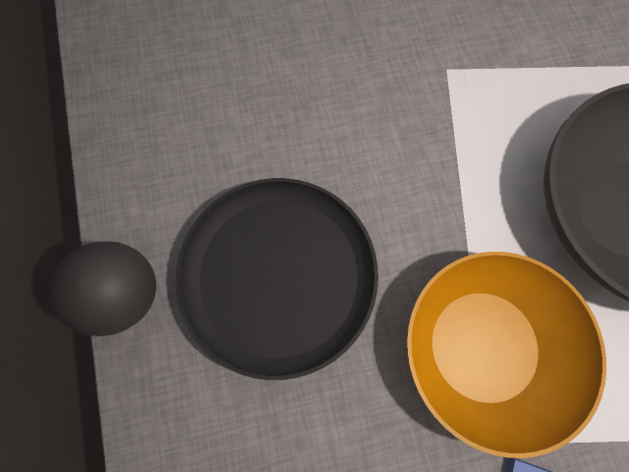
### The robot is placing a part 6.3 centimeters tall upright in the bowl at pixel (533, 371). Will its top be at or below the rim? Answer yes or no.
no

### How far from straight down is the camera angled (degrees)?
13

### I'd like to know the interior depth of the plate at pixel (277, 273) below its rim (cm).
1.6

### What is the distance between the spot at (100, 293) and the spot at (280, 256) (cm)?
12.8

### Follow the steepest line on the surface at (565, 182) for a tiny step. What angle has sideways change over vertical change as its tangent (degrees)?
60

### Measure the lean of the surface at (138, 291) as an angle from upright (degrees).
25

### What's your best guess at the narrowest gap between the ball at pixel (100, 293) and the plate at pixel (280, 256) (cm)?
1.4

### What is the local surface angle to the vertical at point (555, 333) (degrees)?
42

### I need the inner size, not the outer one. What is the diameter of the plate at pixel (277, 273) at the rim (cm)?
14.7

